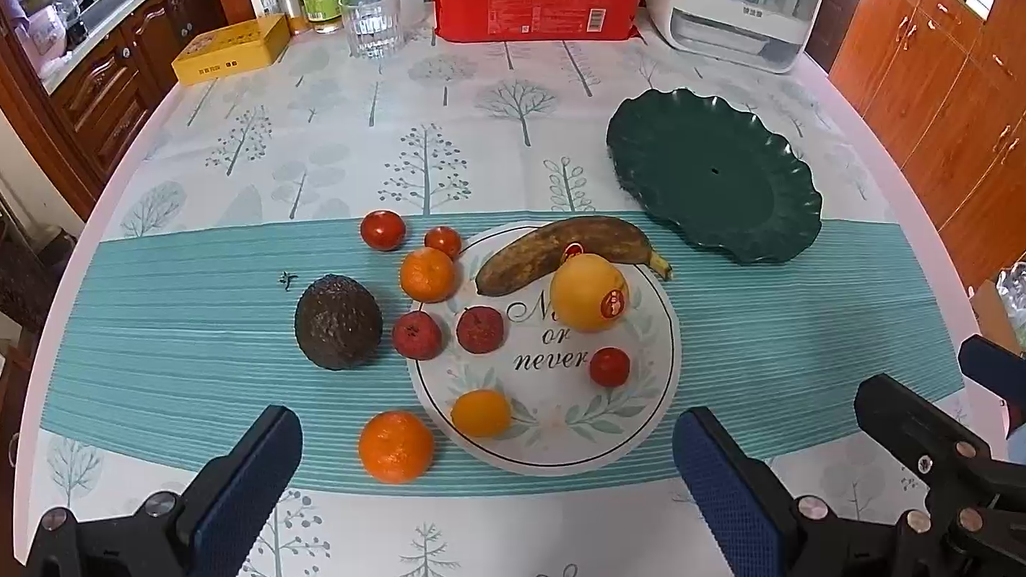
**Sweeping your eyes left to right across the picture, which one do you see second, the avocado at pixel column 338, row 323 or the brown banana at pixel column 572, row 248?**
the brown banana

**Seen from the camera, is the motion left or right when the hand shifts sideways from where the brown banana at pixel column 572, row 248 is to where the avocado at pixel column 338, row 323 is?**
left

